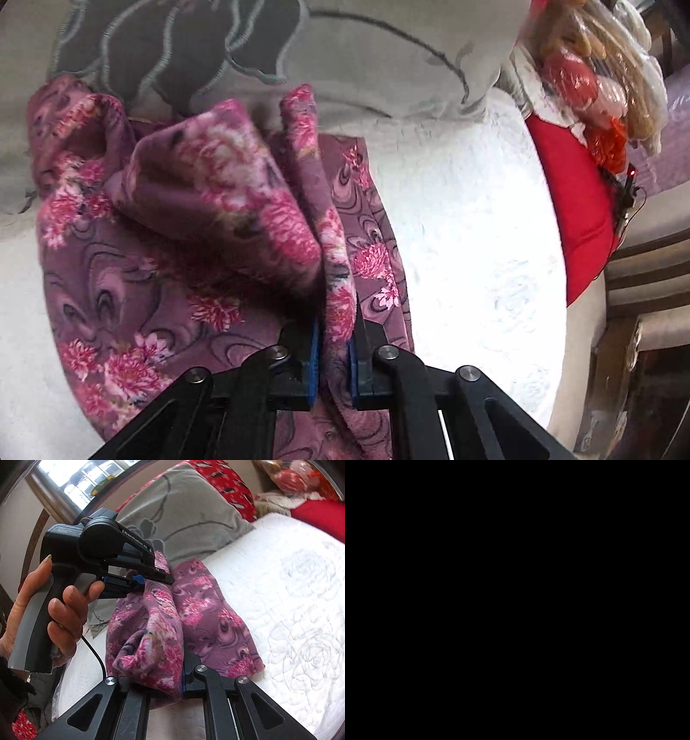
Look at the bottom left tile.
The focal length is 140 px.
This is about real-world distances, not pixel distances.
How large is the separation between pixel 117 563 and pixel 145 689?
10.7 cm

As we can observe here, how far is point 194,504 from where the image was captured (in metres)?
0.24

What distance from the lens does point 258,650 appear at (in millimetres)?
109

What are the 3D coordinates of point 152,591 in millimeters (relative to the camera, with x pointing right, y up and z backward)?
(-20, 9, -139)

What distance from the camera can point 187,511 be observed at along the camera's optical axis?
246 mm

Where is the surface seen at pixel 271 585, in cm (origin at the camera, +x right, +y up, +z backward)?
(13.4, 2.1, -14.7)

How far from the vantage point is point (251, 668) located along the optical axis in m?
0.09

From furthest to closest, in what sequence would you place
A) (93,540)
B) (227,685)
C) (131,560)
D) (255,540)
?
(255,540) → (131,560) → (93,540) → (227,685)

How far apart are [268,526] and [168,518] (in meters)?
0.24

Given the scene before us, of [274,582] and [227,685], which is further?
[274,582]

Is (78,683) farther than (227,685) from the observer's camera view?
Yes

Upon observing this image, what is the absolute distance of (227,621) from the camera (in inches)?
5.19

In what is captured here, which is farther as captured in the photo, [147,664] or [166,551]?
[166,551]

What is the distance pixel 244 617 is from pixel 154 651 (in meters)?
0.12

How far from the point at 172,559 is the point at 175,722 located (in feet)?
0.96

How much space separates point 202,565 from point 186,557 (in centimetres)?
5.5

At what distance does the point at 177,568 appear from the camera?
273 mm

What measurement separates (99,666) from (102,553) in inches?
10.35

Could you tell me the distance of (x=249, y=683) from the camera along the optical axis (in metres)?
0.06

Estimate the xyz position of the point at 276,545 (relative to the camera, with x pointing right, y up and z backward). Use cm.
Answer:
(19.5, 10.6, -18.4)

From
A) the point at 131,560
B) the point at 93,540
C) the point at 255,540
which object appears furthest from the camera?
the point at 255,540

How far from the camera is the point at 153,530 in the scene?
27.0cm

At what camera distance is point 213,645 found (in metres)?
0.13
